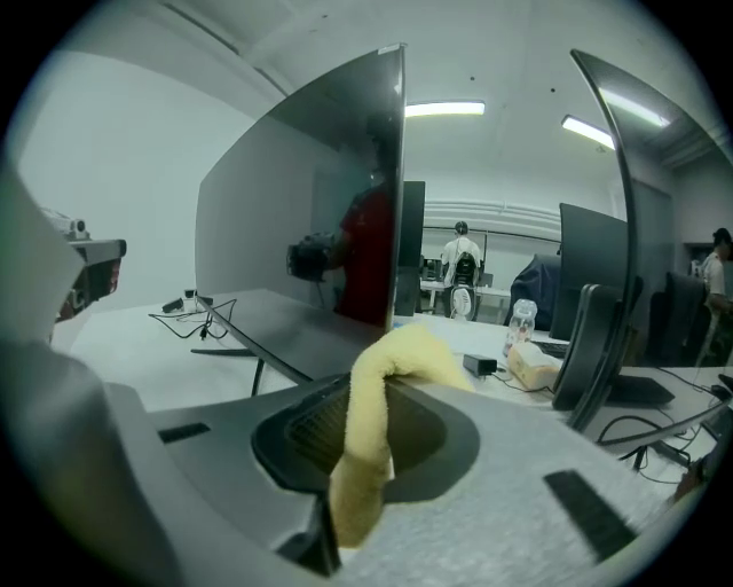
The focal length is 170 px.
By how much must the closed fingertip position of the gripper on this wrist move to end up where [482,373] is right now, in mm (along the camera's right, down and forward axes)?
(267, 137, 217)

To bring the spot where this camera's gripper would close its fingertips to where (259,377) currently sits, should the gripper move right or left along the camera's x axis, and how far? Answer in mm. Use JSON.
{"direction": "left", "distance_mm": 196}

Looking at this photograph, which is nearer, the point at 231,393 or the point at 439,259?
the point at 231,393

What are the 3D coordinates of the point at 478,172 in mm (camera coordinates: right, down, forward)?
(1972, -2065, 2408)

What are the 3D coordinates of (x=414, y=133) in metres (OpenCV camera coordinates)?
(0.829, -2.739, 2.380)

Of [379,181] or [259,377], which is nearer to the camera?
[379,181]

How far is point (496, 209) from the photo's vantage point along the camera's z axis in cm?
219.0

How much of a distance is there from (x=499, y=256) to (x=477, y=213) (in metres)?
0.900

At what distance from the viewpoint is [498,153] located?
84.57 inches

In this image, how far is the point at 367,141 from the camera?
13.0cm

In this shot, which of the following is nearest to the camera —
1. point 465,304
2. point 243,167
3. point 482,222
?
point 243,167

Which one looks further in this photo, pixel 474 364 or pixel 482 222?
pixel 482 222

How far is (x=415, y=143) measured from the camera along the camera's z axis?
8.626 ft

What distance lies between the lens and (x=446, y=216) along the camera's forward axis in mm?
2906

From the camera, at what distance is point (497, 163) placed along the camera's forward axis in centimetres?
220.9

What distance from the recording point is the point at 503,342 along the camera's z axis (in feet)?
1.795

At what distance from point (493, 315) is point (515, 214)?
1.815 meters

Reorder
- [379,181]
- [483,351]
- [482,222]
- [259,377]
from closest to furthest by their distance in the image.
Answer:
1. [379,181]
2. [259,377]
3. [483,351]
4. [482,222]

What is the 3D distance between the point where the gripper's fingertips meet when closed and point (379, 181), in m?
0.148

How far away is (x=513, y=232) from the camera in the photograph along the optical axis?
99.08 inches

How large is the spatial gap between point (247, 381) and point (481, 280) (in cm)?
328.3

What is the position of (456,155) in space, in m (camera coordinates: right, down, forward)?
(1.648, -2.463, 2.504)

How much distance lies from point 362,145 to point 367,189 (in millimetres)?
47

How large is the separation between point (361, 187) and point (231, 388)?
0.382 m

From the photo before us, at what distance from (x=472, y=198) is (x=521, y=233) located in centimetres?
112.9

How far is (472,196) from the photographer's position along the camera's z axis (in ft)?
8.351

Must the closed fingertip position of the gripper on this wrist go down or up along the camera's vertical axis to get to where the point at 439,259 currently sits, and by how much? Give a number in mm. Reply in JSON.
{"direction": "up", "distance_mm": 622}
